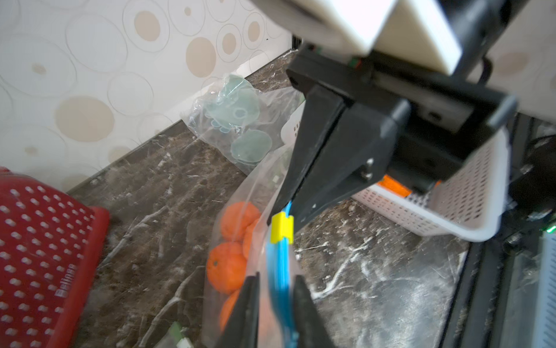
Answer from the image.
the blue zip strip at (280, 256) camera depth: 9.7 cm
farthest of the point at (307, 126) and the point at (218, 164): the point at (218, 164)
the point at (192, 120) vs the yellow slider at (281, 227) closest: the yellow slider at (281, 227)
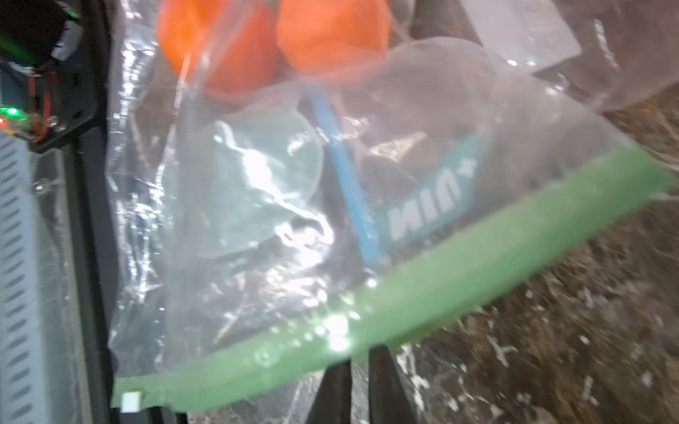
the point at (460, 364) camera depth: 16.9 cm
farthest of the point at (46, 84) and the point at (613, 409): the point at (46, 84)
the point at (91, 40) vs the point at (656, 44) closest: the point at (656, 44)
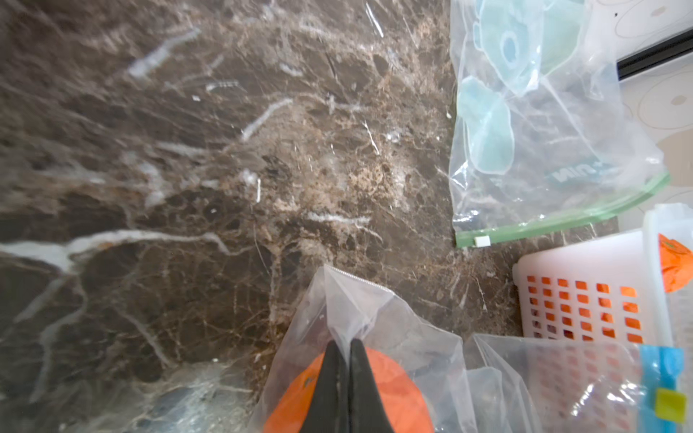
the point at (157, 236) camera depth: 11.2 cm
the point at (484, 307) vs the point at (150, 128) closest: the point at (150, 128)
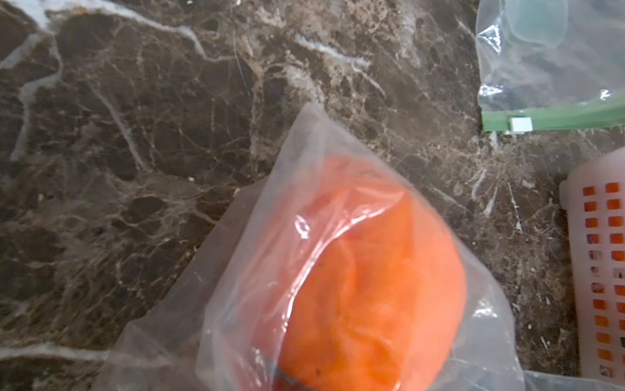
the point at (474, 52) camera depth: 26.5 cm
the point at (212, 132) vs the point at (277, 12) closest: the point at (212, 132)
